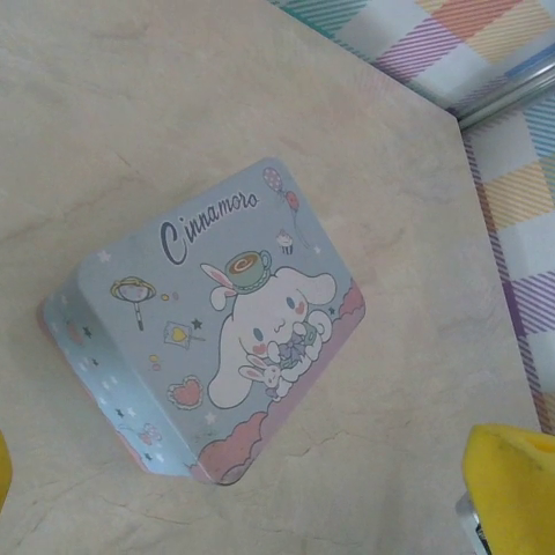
<question>How far ahead of your fingertips is the pale blue tin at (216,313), counting only the way the gripper faces?</question>
<answer>13.8cm</answer>
<question>How far across, left or right, is the pale blue tin from the jaws?</question>
<answer>left: 0.8cm</answer>
